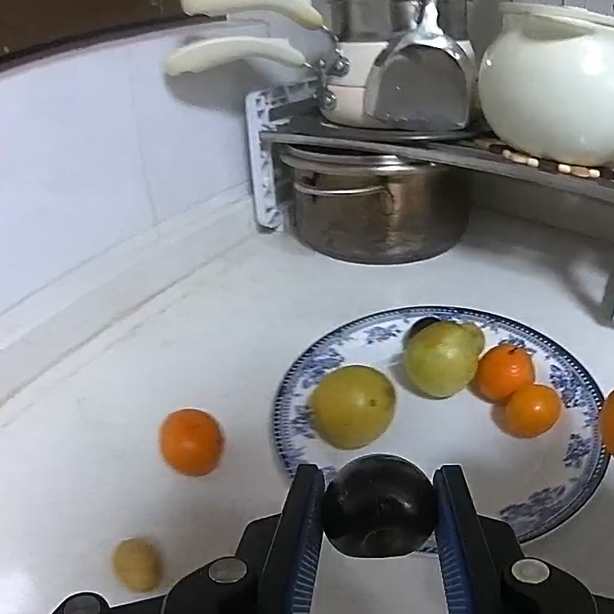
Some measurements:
**If the orange at <190, 433> is dragged toward the small round fruit at <354, 401>, which side of the orange at <190, 433> leads, right or left?**
Right.

**If the column index for the orange at <190, 433> were accidentally copied from the small round fruit at <354, 401>, would it be too large or too small, with columns numbered left to right?**
Too large.

